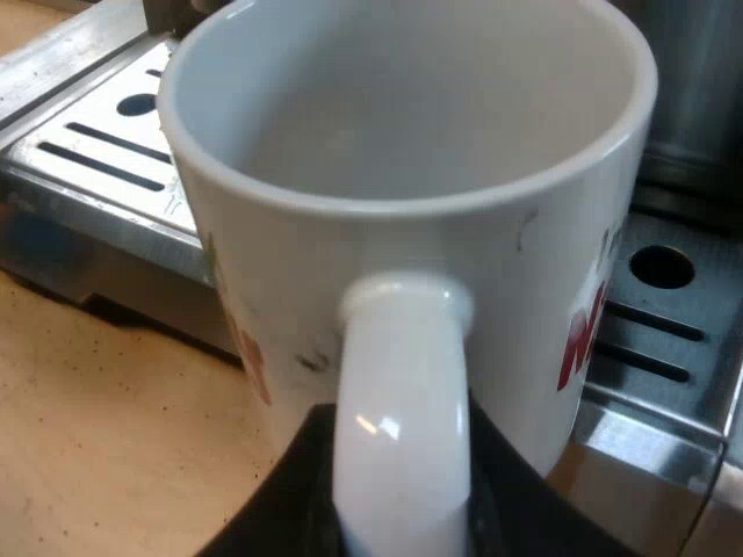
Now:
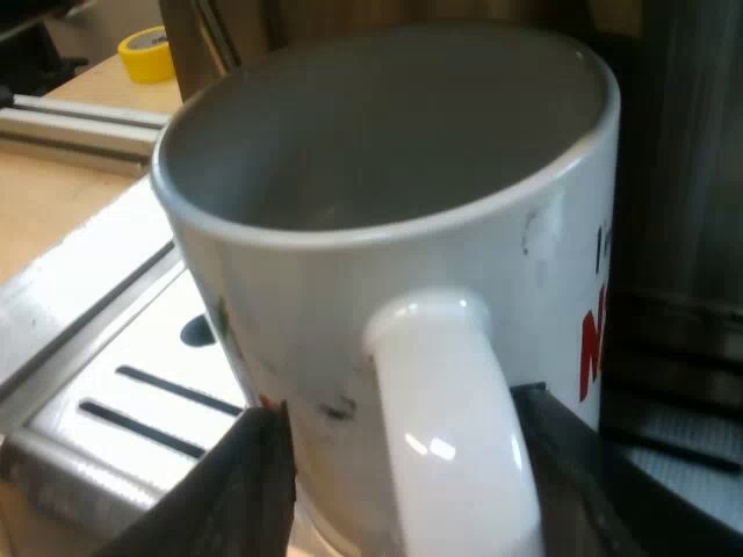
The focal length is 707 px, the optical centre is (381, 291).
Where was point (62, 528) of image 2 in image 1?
[24, 225]
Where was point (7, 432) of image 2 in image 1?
out of view
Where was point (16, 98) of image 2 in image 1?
out of view
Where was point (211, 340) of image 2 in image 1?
[144, 112]
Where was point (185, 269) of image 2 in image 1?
[127, 65]
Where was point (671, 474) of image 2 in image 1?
hidden
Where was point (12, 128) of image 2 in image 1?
out of view
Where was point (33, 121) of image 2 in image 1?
out of view
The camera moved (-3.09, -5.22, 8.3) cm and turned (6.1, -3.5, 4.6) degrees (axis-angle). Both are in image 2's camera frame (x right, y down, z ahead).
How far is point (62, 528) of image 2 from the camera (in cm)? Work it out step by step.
Same point in image 1: (24, 225)
Lens distortion: small
With the camera's turn undone = (24, 225) rotated by (-6.1, 3.5, -4.6) degrees = (76, 327)
Parallax in y = 327 − 528 = -201 px
Pixels from centre = 327 − 291 = 36 px
Depth = (focal length × move down − pixels from centre × move ahead) / parallax = (707 × (-5.22) − 36 × 8.3) / (-201) = (-3690.54 − 298.8) / (-201) = -3989.34 / (-201) = 19.8 cm
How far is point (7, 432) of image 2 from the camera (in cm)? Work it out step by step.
Same point in image 1: out of view, so can't triangulate
Depth by eye ≈ 21.6 cm
